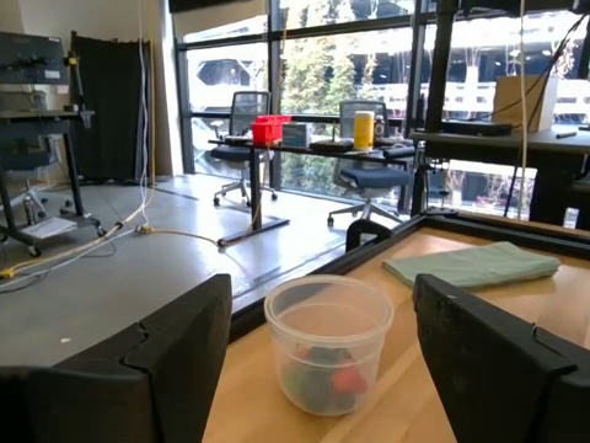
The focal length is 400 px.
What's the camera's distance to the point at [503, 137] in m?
About 1.03 meters.
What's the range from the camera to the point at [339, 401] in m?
0.32 meters or so.
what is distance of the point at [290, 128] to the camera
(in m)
That's 2.40 meters.
